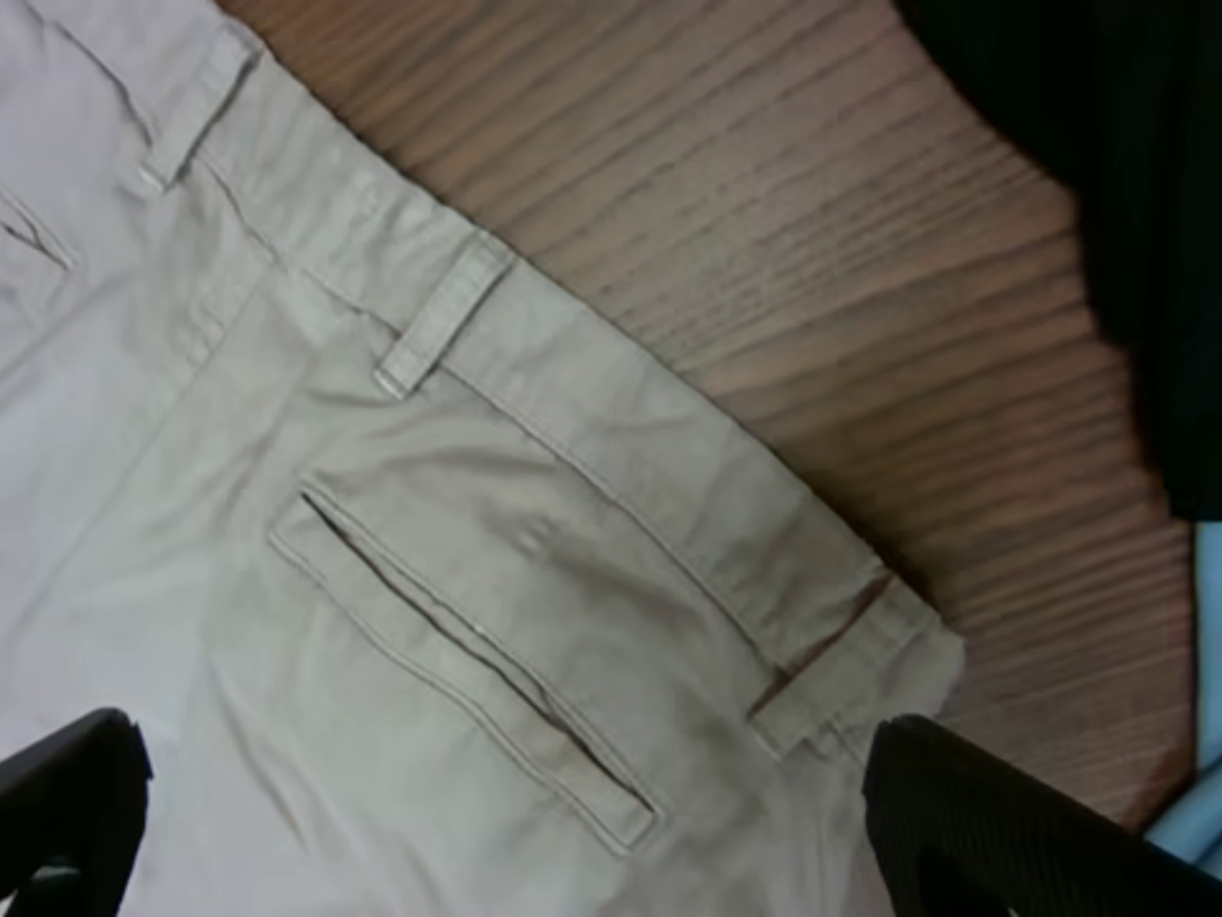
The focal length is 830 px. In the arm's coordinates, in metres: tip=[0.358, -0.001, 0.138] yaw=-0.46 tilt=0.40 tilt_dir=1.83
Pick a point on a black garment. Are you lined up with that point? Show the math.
Black garment: pixel (1154, 92)
Where the gripper would land: (643, 512)
Error right in the picture ~ 0.106 m
Error up in the picture ~ 0.099 m
Picture right, in the arm's axes = (cos(yaw), sin(yaw)) = (cos(-0.46), sin(-0.46)) = (0.896, -0.444)
Picture up, in the arm's axes = (-sin(yaw), cos(yaw)) = (0.444, 0.896)
Move = error right * picture right + error up * picture up = 0.106 * (0.896, -0.444) + 0.099 * (0.444, 0.896) = (0.139, 0.042) m
Goal = tip + move = (0.358, -0.001) + (0.139, 0.042) = (0.497, 0.041) m
Length of the move = sqrt(0.139**2 + 0.042**2) = 0.145 m
Lined up (within 0.02 m)? 0.145 >= 0.02, so no
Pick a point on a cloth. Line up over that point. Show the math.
Cloth: pixel (187, 449)
Where the gripper would land: (643, 512)
Error right in the picture ~ -0.153 m
Error up in the picture ~ 0.011 m
Picture right, in the arm's axes = (cos(yaw), sin(yaw)) = (cos(-0.46), sin(-0.46)) = (0.896, -0.444)
Picture up, in the arm's axes = (-sin(yaw), cos(yaw)) = (0.444, 0.896)
Move = error right * picture right + error up * picture up = -0.153 * (0.896, -0.444) + 0.011 * (0.444, 0.896) = (-0.132, 0.078) m
Goal = tip + move = (0.358, -0.001) + (-0.132, 0.078) = (0.226, 0.077) m
Length of the move = sqrt((-0.132)**2 + 0.078**2) = 0.153 m
Lined up before moving (within 0.02 m)? 0.153 >= 0.02, so no
